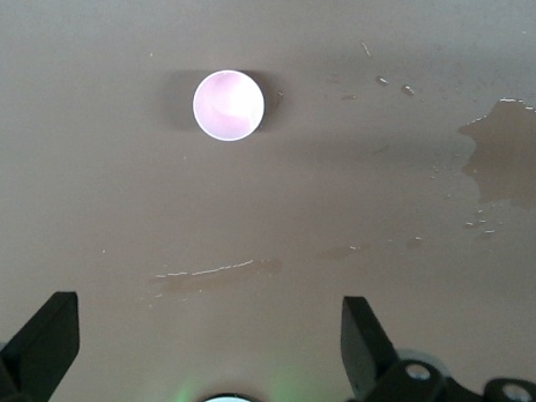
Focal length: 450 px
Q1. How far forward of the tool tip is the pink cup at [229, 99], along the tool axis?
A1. 40.4 centimeters

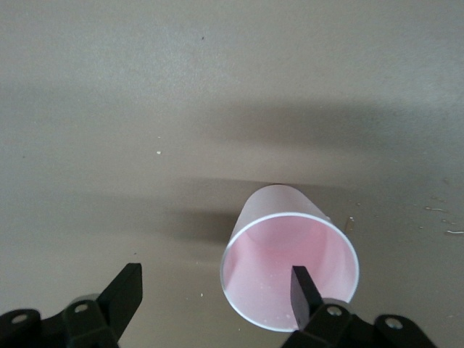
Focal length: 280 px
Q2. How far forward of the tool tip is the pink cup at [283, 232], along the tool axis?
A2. 7.2 centimeters

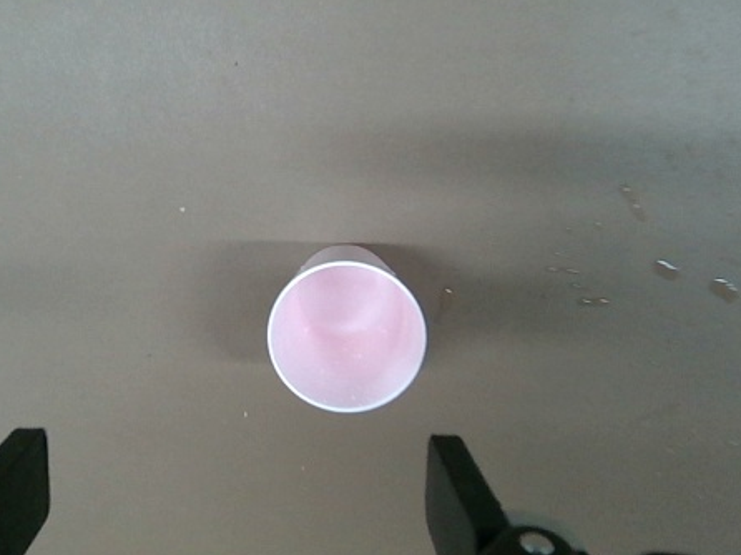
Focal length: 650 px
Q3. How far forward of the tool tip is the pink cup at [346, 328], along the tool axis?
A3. 22.4 centimeters

